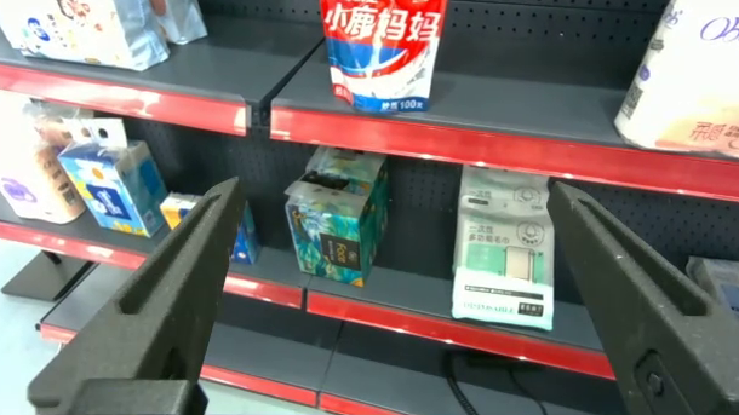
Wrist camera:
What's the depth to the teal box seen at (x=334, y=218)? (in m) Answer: About 0.629 m
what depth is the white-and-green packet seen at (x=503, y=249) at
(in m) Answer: About 0.698 m
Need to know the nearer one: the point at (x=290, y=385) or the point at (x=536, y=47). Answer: The point at (x=536, y=47)
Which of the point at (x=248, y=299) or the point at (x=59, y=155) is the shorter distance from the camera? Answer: The point at (x=59, y=155)
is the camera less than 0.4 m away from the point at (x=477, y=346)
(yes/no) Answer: No
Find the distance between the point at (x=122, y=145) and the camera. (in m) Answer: About 0.719 m
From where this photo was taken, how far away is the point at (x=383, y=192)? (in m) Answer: About 0.758 m
